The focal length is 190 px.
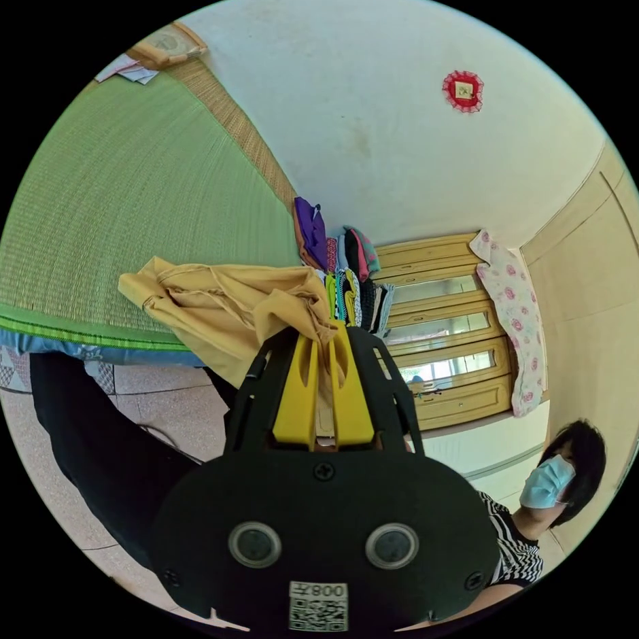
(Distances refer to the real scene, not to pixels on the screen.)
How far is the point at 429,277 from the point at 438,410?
1.665m

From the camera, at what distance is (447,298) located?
2.074 m

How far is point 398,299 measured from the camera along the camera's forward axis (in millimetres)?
2256

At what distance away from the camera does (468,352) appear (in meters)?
1.956

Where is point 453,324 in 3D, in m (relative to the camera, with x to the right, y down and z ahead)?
(1.678, 0.048, 2.047)

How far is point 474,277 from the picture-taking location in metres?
1.950

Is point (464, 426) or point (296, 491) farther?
point (464, 426)

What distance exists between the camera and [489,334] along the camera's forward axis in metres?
1.851

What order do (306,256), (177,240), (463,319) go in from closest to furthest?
(177,240), (306,256), (463,319)

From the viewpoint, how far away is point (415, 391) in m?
2.060

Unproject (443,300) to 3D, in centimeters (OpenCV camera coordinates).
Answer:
(154.4, -25.6, 209.0)

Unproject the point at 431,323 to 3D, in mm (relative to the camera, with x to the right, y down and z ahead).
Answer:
(1385, 43, 2136)

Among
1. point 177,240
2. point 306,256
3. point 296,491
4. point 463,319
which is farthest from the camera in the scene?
point 463,319

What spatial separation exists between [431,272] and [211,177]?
2.361 meters

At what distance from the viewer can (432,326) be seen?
6.994ft

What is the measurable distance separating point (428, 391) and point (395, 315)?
3.420 ft

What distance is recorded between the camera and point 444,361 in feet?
6.739

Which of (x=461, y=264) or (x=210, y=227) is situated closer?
(x=210, y=227)

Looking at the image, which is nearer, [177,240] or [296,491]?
[296,491]

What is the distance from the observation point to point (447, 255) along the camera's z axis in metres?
2.038

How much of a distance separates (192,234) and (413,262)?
2321 millimetres

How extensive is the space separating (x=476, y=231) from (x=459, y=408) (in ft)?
7.753

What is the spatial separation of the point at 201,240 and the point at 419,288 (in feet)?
7.584
